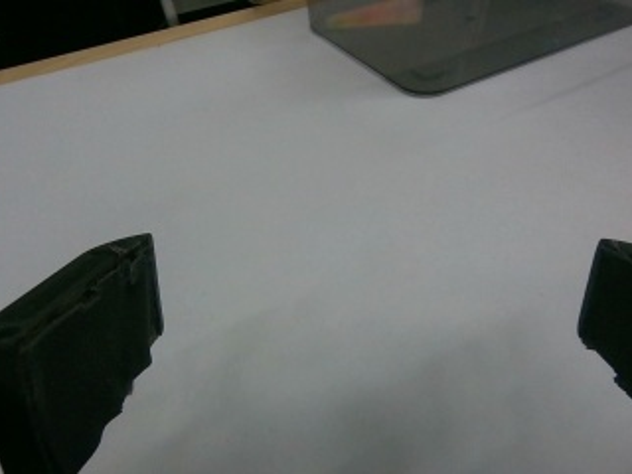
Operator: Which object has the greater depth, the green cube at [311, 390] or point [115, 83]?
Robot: not in view
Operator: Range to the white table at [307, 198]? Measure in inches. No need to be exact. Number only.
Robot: 8
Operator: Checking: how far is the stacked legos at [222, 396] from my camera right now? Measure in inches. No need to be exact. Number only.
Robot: not in view
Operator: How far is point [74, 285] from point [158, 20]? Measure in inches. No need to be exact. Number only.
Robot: 66
